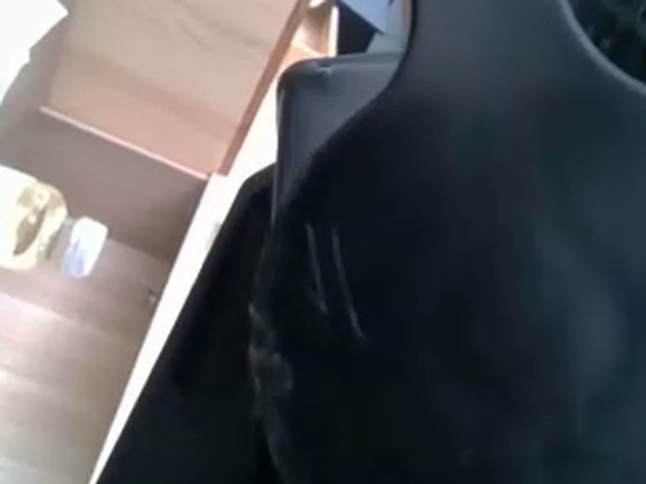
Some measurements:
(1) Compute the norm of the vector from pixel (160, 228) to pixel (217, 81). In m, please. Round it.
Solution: That's roughly 0.22 m.
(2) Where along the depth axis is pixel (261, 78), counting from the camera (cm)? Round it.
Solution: Depth: 87 cm.
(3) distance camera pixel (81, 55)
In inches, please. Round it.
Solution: Estimated at 34 in.
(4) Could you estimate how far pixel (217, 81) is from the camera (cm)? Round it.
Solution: About 87 cm.
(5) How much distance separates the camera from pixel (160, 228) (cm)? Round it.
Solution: I'd say 95 cm.
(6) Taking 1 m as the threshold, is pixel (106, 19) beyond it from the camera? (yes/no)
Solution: No
